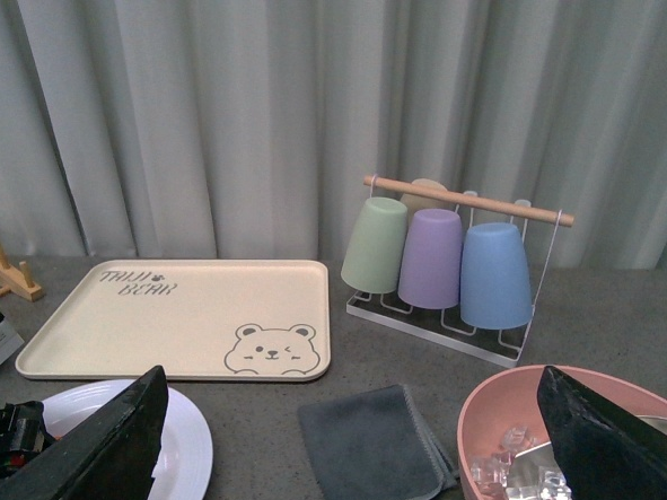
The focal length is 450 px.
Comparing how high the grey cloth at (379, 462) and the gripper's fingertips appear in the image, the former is lower.
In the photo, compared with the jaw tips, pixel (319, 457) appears lower.
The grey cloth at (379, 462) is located 35.4 cm from the end effector's fingertips.
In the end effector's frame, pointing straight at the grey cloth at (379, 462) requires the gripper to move down.
